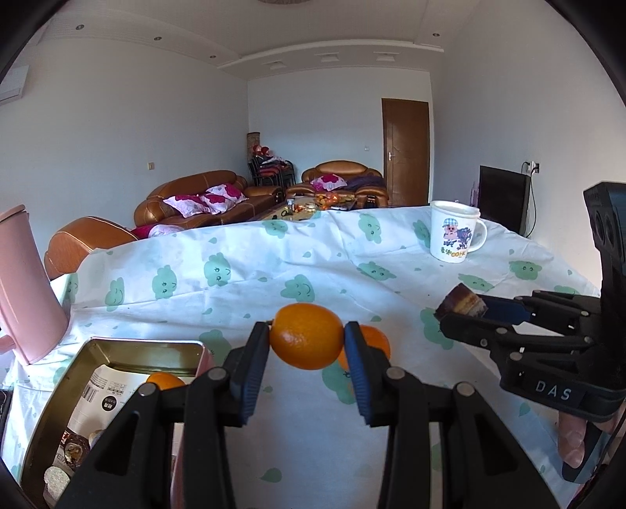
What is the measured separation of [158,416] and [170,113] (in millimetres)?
3497

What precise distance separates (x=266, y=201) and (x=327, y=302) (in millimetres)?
3047

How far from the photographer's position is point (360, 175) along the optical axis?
11.893 feet

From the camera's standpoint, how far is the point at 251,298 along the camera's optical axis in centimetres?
30.7

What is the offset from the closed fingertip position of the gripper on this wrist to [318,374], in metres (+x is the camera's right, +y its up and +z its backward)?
(0.011, -0.058, -0.064)

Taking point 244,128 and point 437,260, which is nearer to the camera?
point 437,260

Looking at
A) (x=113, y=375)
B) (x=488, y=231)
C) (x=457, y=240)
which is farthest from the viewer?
(x=488, y=231)

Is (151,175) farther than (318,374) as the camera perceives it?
Yes

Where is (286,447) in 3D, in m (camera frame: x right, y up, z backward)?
(-0.014, -0.125, -0.132)

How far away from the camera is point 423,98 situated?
3125 millimetres

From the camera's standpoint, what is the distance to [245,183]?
372.4cm

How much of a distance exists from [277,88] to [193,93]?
180.6cm

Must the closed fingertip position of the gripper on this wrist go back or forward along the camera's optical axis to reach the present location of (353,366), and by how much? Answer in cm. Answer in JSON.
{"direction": "back", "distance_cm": 3.8}

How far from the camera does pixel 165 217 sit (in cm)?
208.7

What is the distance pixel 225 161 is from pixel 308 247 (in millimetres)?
3879

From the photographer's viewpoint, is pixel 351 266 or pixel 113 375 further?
pixel 351 266

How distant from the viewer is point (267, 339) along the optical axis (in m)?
0.112

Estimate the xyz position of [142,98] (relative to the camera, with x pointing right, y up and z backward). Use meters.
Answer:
(-1.933, 1.990, -1.773)

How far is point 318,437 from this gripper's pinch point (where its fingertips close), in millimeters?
86

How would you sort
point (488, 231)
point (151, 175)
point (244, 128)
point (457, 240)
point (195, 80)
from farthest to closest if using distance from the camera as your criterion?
point (244, 128) → point (195, 80) → point (151, 175) → point (488, 231) → point (457, 240)

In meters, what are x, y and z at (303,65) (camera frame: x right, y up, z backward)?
(-0.046, 3.657, -3.184)

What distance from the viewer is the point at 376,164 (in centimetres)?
389.1

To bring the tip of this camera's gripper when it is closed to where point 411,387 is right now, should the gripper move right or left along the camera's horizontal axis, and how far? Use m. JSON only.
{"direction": "right", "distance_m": 0.036}

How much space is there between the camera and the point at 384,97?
3.321 meters

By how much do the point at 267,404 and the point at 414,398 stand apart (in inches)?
5.53

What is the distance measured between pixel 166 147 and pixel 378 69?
3.798 m

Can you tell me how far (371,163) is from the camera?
12.824 ft
